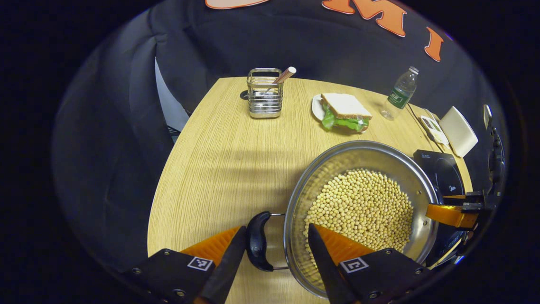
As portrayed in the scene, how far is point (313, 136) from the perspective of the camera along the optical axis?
1.029ft

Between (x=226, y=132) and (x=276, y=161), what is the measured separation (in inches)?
5.29

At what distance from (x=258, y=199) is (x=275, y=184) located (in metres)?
0.04

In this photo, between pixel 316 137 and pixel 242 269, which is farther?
pixel 316 137

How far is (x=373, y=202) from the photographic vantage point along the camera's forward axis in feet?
0.64

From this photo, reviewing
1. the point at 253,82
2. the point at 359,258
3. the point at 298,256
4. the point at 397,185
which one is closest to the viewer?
the point at 359,258

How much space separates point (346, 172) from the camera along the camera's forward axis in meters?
0.23

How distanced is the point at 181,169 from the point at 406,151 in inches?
21.45

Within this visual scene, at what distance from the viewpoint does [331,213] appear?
190 millimetres

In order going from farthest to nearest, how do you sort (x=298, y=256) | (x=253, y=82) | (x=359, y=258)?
(x=253, y=82) → (x=298, y=256) → (x=359, y=258)

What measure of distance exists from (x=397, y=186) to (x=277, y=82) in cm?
32.6

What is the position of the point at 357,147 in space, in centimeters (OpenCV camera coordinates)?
(12.5, -0.9, 19.4)

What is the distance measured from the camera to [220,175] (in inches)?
9.77

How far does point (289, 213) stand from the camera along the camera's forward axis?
135 mm

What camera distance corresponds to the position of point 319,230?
4.82 inches

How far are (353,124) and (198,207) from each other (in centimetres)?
35.5

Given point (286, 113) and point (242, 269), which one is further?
point (286, 113)

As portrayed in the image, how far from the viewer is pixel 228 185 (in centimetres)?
23.5

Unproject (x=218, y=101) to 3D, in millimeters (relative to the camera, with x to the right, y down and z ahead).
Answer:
(-151, -165, 400)

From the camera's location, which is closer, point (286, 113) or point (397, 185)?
point (397, 185)

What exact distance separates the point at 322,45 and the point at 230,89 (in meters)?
0.36

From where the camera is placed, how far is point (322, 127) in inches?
13.12

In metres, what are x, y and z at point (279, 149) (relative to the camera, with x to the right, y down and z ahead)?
(0.018, -0.006, 0.288)
